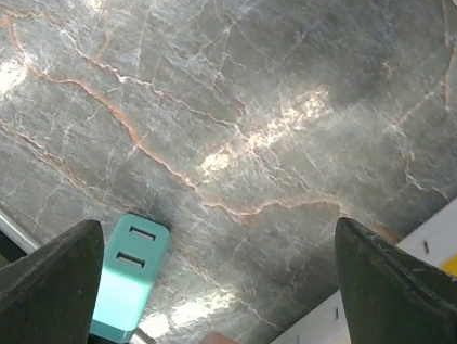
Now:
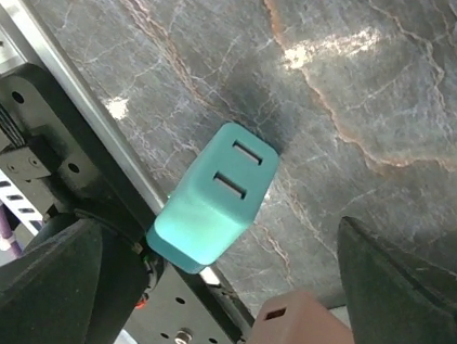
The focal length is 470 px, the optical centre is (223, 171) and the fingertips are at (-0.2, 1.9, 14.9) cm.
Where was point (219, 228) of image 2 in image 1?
[129, 292]
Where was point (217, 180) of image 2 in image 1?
[120, 258]
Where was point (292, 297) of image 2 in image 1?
[207, 340]
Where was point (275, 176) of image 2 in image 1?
[171, 247]
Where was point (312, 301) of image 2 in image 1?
[229, 340]
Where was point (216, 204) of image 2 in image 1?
[121, 274]
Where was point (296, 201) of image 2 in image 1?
[195, 264]
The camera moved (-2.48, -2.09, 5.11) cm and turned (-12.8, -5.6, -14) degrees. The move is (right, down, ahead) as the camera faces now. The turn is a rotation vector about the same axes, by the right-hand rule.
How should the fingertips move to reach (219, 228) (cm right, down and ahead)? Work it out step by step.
In image 1: (129, 292)
Lens distortion: small
Without the rotation = (129, 292) rotated by (12.8, 5.6, 14) degrees = (165, 165)
Disparity in y = 165 - 228 = -63 px
Pixels from centre = 165 - 171 = -6 px
Depth = (focal length × move down - pixels from centre × move ahead) / disparity = (470 × (-2.09) - (-6) × 5.11) / (-63) = (-982.3 - (-30.66)) / (-63) = -951.64 / (-63) = 15.1 cm
Right of the camera = (x - centre x) × depth / focal length = (219 - 223) × 15.1 / 470 = -0.1 cm
Down from the camera = (y - centre y) × depth / focal length = (228 - 171) × 15.1 / 470 = 1.8 cm
Offset = (right, down, depth) - fingertips = (-0.1, 1.8, 15.1) - (-0.2, 1.9, 14.9) = (0.1, -0.1, 0.2) cm
Between the fingers? yes
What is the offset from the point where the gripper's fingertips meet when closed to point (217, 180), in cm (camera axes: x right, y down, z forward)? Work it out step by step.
In image 1: (120, 258)
Lens distortion: small
Without the rotation = (120, 258) rotated by (12.8, 5.6, 14) degrees = (163, 131)
Disparity in x = 163 - 217 = -54 px
Pixels from centre = 163 - 223 = -60 px
Depth = (focal length × move right - pixels from centre × move ahead) / disparity = (470 × (-2.48) - (-60) × 5.11) / (-54) = (-1165.6 - (-306.6)) / (-54) = -859 / (-54) = 15.9 cm
Right of the camera = (x - centre x) × depth / focal length = (217 - 223) × 15.9 / 470 = -0.2 cm
Down from the camera = (y - centre y) × depth / focal length = (180 - 171) × 15.9 / 470 = 0.3 cm
Offset = (right, down, depth) - fingertips = (-0.2, 0.3, 15.9) - (-0.2, 1.9, 14.9) = (0.0, -1.6, 1.0) cm
Between the fingers? no
